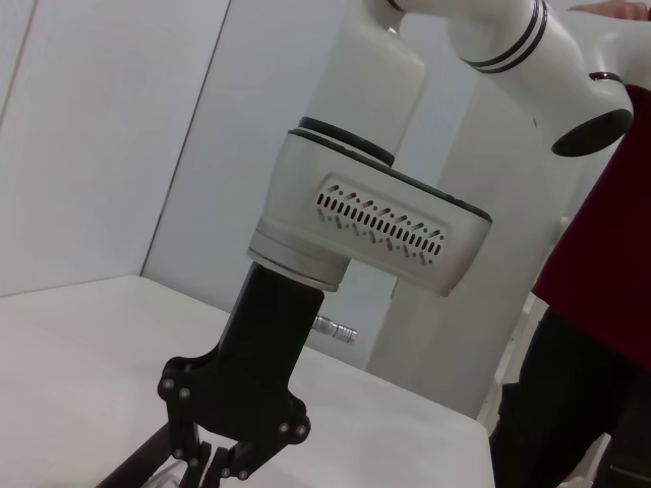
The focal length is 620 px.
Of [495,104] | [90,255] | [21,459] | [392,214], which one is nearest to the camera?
[392,214]

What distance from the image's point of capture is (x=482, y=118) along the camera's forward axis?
1823 mm

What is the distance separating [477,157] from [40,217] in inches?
55.16

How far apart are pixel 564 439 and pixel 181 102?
2.887 ft

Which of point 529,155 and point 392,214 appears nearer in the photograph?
point 392,214

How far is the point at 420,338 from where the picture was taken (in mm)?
1929

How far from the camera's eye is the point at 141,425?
54.8 cm

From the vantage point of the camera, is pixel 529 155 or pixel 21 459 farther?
pixel 529 155

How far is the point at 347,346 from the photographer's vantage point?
38.29 inches

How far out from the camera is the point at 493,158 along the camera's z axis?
184.5 centimetres

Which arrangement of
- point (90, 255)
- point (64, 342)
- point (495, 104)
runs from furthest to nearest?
point (495, 104), point (90, 255), point (64, 342)

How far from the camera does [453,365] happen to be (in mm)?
1927

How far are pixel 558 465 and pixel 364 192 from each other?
1004mm

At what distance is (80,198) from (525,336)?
4.970 ft

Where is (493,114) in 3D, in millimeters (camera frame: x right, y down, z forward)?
(511, -388, 1820)

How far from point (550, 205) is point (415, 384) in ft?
2.25

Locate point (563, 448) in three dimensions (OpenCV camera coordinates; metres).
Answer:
(0.443, 0.367, 1.134)

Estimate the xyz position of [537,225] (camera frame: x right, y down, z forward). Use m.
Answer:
(0.658, -0.065, 1.875)

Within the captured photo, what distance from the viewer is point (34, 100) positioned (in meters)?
0.63

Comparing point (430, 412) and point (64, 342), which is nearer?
point (64, 342)

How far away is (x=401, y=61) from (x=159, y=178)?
0.65 metres

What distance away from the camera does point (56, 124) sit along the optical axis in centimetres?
67.5

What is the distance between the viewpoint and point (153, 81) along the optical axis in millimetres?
817
